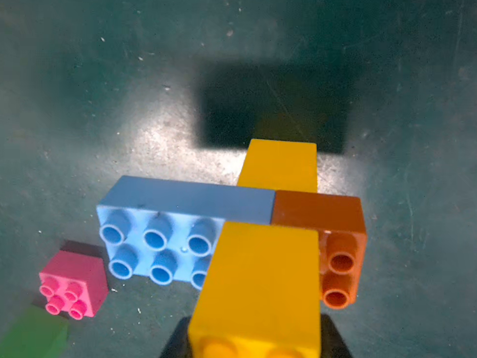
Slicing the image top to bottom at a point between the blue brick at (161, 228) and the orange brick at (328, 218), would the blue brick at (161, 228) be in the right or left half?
left
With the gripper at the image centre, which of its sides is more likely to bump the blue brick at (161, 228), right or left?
left
